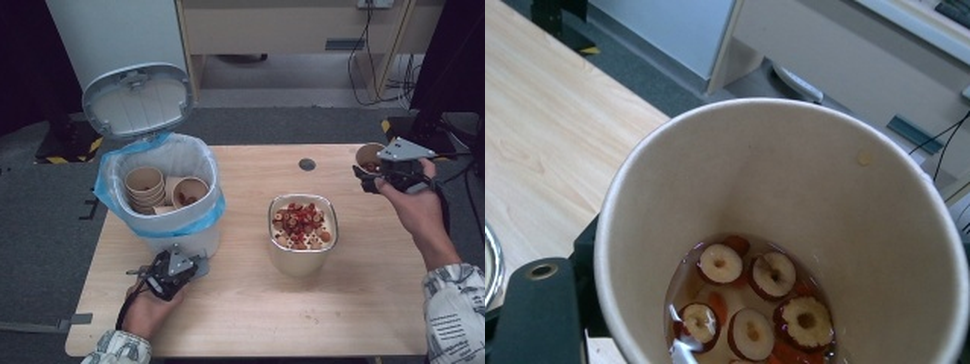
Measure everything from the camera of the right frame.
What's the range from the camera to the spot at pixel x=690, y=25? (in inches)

Maybe 60.2 inches.

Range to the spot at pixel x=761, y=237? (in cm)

Roughly 13.3 centimetres.

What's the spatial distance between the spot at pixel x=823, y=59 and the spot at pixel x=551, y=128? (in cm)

roughly 118.8 centimetres

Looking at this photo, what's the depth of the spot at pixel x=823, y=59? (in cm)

132.0 centimetres or so.

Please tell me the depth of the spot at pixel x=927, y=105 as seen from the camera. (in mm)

Maybe 1201 millimetres.

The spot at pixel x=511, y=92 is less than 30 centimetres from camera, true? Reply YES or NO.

NO.

